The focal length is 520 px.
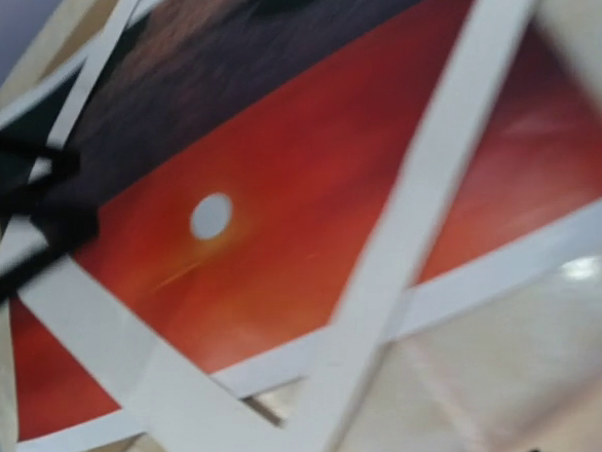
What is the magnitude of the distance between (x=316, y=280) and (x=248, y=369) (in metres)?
0.06

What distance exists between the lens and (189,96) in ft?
1.03

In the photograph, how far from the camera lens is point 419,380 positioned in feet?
0.70

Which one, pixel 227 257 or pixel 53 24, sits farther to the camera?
pixel 53 24

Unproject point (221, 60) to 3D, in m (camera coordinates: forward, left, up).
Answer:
(0.310, 0.049, 0.101)

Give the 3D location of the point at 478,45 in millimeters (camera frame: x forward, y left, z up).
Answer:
(232, -83, 84)

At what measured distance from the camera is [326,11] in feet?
0.92

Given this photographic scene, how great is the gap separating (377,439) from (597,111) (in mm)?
168

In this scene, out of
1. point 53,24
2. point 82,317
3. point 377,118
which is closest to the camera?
point 377,118

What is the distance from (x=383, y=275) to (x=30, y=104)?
34.6cm

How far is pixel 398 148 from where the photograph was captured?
0.787ft

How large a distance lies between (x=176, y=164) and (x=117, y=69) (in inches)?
4.37

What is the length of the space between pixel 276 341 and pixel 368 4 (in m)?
0.18

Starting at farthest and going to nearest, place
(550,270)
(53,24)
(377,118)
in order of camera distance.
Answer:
(53,24) > (377,118) > (550,270)

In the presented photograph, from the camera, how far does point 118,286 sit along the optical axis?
0.31 metres

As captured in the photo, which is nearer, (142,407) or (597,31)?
(597,31)

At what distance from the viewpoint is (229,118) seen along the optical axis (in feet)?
0.97

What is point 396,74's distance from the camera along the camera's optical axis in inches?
9.80

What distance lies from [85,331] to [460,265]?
0.756 feet

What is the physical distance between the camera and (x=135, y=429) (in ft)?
0.91

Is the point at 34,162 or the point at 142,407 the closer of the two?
the point at 142,407

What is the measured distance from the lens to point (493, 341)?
0.20 meters

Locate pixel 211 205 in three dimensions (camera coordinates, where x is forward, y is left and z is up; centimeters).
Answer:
(28.5, 4.9, 1.1)
